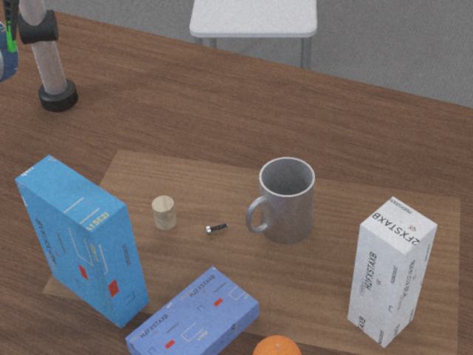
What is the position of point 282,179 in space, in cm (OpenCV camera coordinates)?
(7.4, 0.3, 107.6)

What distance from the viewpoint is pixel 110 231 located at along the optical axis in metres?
0.845

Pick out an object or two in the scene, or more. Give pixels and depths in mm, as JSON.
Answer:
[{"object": "mug", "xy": [284, 210], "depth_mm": 1009}]

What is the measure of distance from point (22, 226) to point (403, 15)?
8.065 ft

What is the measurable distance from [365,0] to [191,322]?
2.630 m

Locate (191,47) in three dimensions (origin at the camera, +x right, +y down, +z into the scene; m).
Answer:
(-0.097, -0.282, 1.459)

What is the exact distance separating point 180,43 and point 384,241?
826mm

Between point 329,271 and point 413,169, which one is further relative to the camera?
point 413,169

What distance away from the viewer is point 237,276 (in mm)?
1028

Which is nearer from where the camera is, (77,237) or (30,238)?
(77,237)

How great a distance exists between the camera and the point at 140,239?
108.7cm

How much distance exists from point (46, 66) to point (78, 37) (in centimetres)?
26.9

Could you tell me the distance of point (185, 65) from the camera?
4.641 ft

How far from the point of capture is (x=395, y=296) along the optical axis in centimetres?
84.4

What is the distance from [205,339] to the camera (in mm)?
912

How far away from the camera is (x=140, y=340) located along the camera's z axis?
0.915m

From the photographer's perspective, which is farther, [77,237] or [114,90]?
[114,90]

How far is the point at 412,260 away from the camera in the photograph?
32.09 inches
